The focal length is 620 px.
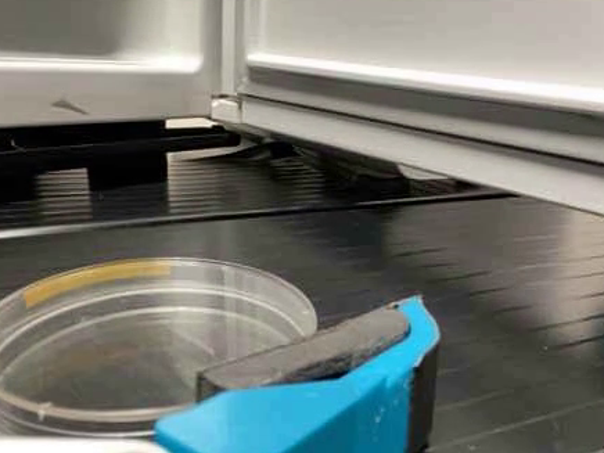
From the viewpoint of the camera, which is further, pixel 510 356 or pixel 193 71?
pixel 193 71

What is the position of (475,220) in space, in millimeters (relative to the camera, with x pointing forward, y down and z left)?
(365, -3, -103)

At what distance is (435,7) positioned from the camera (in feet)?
0.99

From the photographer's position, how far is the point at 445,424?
0.564ft

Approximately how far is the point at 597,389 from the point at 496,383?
0.103ft

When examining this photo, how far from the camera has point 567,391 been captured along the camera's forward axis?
0.19 m

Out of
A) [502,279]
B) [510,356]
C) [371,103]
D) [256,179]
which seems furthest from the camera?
[256,179]

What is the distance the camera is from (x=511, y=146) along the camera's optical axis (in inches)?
10.87

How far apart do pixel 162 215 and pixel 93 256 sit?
72 mm

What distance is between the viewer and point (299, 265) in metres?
0.29

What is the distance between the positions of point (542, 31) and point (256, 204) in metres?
0.19

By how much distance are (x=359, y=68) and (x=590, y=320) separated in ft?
0.60

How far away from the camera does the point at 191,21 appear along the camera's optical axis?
1.553 feet

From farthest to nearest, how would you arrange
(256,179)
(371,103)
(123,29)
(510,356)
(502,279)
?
(123,29) → (256,179) → (371,103) → (502,279) → (510,356)

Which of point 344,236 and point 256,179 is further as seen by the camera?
point 256,179

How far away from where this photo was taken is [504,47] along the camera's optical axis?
0.27 metres

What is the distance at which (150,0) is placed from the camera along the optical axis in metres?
0.51

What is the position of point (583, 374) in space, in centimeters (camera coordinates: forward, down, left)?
(20.0, 4.8, -9.2)

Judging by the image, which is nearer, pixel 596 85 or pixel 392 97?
pixel 596 85

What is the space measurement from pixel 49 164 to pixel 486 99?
0.26 meters

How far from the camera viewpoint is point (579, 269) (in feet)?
0.96

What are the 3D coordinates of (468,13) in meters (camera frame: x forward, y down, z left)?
(0.286, -0.098, -0.076)

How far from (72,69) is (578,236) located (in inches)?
12.58
